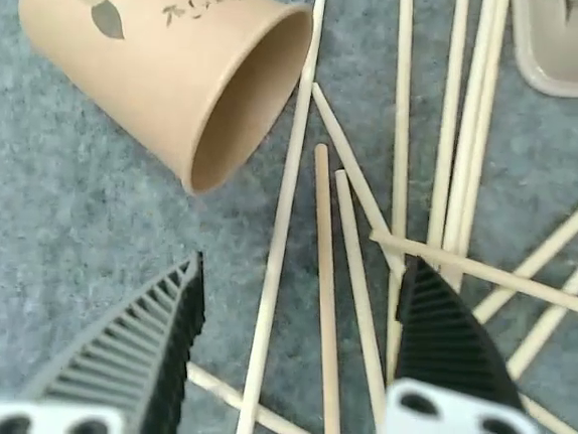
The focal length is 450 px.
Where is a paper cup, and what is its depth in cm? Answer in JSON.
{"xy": [166, 60], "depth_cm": 12.3}
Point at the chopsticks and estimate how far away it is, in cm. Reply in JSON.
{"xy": [282, 244], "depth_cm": 17.7}
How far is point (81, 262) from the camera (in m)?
0.181
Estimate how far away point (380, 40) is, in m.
0.193
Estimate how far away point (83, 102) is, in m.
0.186
